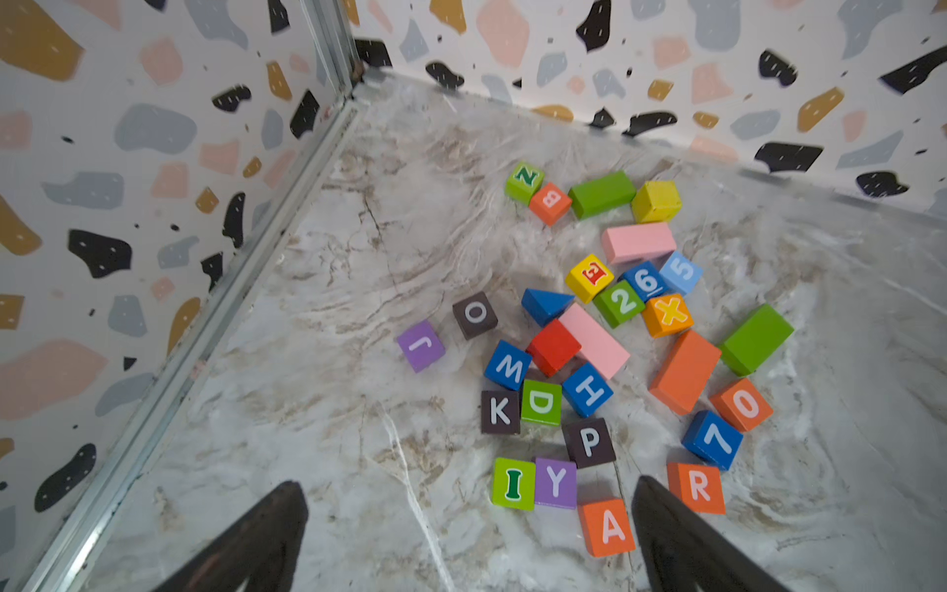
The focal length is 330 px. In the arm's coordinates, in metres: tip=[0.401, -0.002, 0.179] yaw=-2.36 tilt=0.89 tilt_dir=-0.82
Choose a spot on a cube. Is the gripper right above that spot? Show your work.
Cube: pixel (514, 473)
Going straight down, the gripper lands at: (461, 478)
Gap right in the picture ≈ 0.037 m
Gap up in the picture ≈ 0.003 m
Picture right, in the arm's axes = (cos(yaw), sin(yaw)) = (cos(-2.36), sin(-2.36)) = (-0.710, -0.704)
Picture up, in the arm's axes = (-sin(yaw), cos(yaw)) = (0.704, -0.710)
Move = gap right × picture right + gap up × picture up = 0.037 × (-0.710, -0.704) + 0.003 × (0.704, -0.710) = (-0.024, -0.028) m
Target = tip + move = (0.401, -0.002) + (-0.024, -0.028) = (0.377, -0.030) m
Length of the move = √((-0.024)² + (-0.028)²) = 0.037 m
Lined up (within 0.02 m)? 0.037 ≥ 0.02, so no
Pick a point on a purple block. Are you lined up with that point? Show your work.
Purple block: pixel (419, 342)
Going straight down, the gripper lands at: (461, 478)
Gap right in the picture ≈ -0.034 m
Gap up in the picture ≈ 0.093 m
Picture right, in the arm's axes = (cos(yaw), sin(yaw)) = (cos(-2.36), sin(-2.36)) = (-0.710, -0.704)
Picture up, in the arm's axes = (-sin(yaw), cos(yaw)) = (0.704, -0.710)
Move = gap right × picture right + gap up × picture up = -0.034 × (-0.710, -0.704) + 0.093 × (0.704, -0.710) = (0.090, -0.042) m
Target = tip + move = (0.401, -0.002) + (0.090, -0.042) = (0.491, -0.044) m
Length of the move = √(0.090² + (-0.042)²) = 0.099 m
Lined up (within 0.02 m)? 0.099 ≥ 0.02, so no
